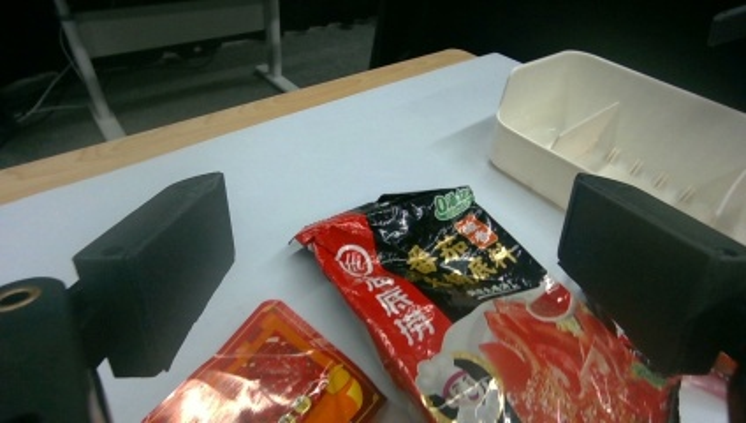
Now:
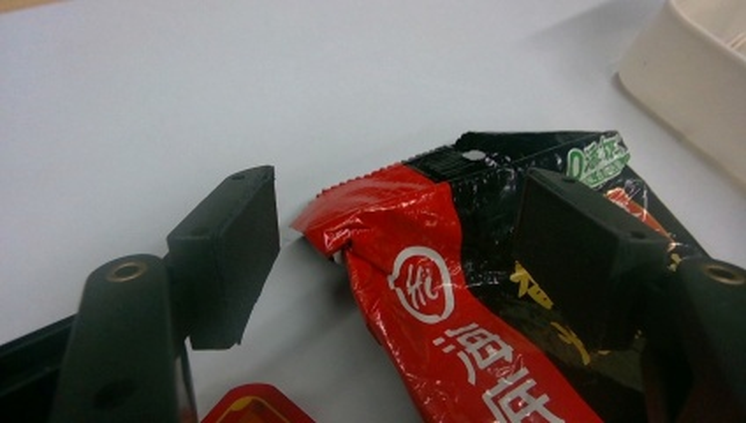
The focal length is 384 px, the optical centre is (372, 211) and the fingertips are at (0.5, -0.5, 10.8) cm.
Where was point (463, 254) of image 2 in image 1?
[377, 248]
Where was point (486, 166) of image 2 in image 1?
[389, 207]
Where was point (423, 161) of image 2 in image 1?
[358, 209]
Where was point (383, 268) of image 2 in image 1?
[331, 251]
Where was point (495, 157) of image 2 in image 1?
[394, 203]
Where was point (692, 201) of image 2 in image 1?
[536, 223]
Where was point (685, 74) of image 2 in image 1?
[516, 154]
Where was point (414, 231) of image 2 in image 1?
[348, 237]
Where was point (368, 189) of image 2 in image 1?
[325, 220]
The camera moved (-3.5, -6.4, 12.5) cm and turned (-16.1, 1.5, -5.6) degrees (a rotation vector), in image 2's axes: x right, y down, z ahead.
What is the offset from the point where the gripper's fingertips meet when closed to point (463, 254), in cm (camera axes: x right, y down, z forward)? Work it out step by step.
Same point in image 1: (377, 248)
Lens distortion: small
Corrected for the turn = (377, 248) rotated by (16.1, -1.5, 5.6) degrees = (369, 139)
Shift in y = 139 - 254 = -115 px
Pixels from centre = 139 - 211 = -72 px
Depth = (focal length * move down - pixels from centre * move ahead) / shift = (384 * (-6.4) - (-72) * 12.5) / (-115) = (-2457.6 - (-900)) / (-115) = -1557.6 / (-115) = 13.5 cm
Right of the camera = (x - centre x) * depth / focal length = (463 - 372) * 13.5 / 384 = 3.2 cm
Down from the camera = (y - centre y) * depth / focal length = (254 - 211) * 13.5 / 384 = 1.5 cm
From the fingertips = (right, down, depth) - fingertips = (3.2, 1.5, 13.5) - (0.5, -0.5, 10.8) = (2.7, 2.0, 2.7) cm
Between the fingers? no
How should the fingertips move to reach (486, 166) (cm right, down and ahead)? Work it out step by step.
Same point in image 1: (389, 207)
Lens distortion: small
Corrected for the turn = (389, 207) rotated by (16.1, -1.5, 5.6) degrees = (385, 97)
Shift in x = 385 - 486 = -101 px
Pixels from centre = 385 - 372 = 13 px
Depth = (focal length * move right - pixels from centre * move ahead) / shift = (384 * (-3.5) - 13 * 12.5) / (-101) = (-1344 - 162.5) / (-101) = -1506.5 / (-101) = 14.9 cm
Right of the camera = (x - centre x) * depth / focal length = (486 - 372) * 14.9 / 384 = 4.4 cm
Down from the camera = (y - centre y) * depth / focal length = (166 - 211) * 14.9 / 384 = -1.7 cm
From the fingertips = (right, down, depth) - fingertips = (4.4, -1.7, 14.9) - (0.5, -0.5, 10.8) = (3.9, -1.2, 4.1) cm
Between the fingers? no
